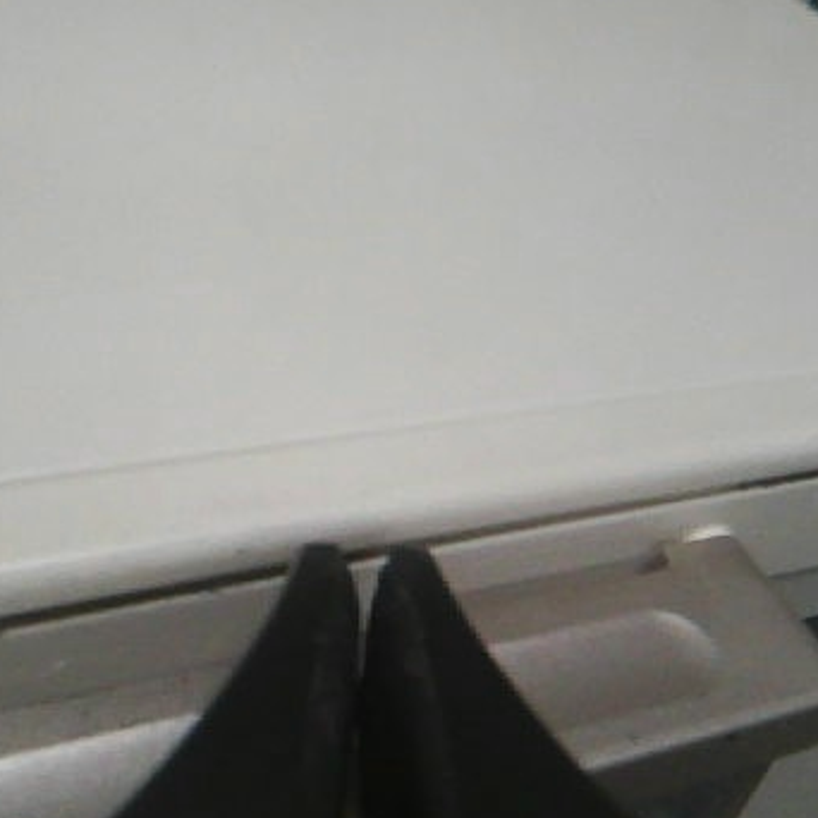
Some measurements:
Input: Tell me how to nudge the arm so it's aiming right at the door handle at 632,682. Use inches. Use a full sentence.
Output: The in-plane displacement between the gripper axis and the door handle at 632,682 amounts to 1.2 inches to the right and 0.6 inches down.
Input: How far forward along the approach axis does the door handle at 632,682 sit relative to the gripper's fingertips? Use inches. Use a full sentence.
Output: In the gripper's forward direction, the gap from the tips to the door handle at 632,682 measures 0.6 inches.
